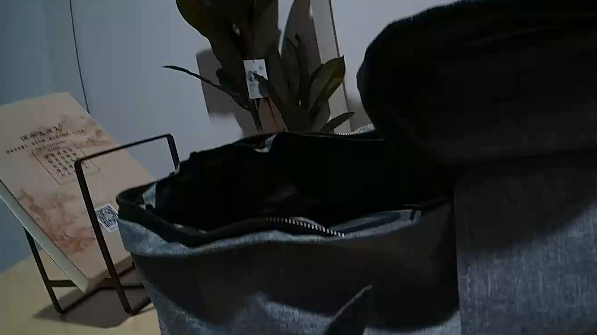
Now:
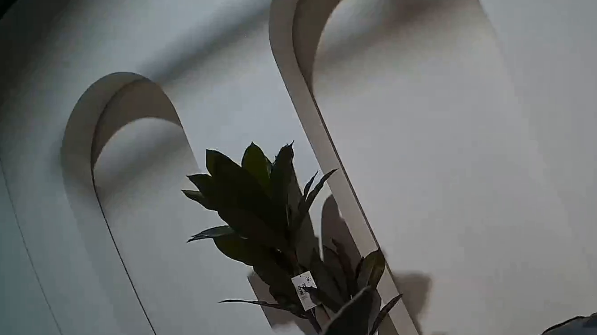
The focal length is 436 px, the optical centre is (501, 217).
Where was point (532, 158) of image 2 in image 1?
hidden
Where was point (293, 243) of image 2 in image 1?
[254, 25]
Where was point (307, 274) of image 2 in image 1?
[261, 62]
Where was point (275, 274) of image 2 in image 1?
[229, 53]
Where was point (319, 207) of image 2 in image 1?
out of view
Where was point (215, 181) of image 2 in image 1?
out of view
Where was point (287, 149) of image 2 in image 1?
out of view
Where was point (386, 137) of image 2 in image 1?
out of view
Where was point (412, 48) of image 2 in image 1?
out of view
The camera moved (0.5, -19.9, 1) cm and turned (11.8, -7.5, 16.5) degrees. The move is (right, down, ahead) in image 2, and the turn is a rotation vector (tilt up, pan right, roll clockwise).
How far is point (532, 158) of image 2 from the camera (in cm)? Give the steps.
Match in image 1: hidden, so can't triangulate
Depth by eye ~ 175.0 cm
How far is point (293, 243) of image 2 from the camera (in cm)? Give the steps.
Match in image 1: (254, 25)
Lens distortion: too large to triangulate
Depth by eye ~ 150.3 cm
